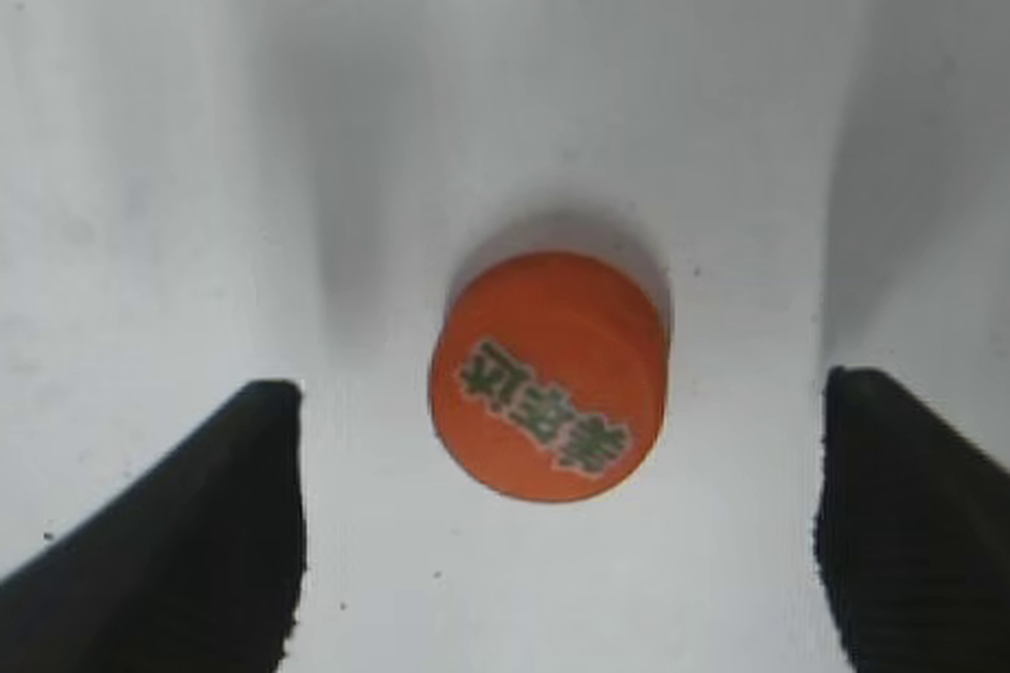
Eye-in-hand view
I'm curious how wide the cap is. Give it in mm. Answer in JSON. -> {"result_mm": 28}
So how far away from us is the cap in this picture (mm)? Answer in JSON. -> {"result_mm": 124}
